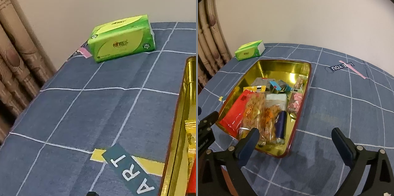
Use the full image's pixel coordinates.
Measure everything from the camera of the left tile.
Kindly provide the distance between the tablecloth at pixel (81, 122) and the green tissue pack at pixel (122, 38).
198 mm

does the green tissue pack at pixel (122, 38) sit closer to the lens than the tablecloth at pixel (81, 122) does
no

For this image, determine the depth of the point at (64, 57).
857 mm

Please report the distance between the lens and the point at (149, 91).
301 mm

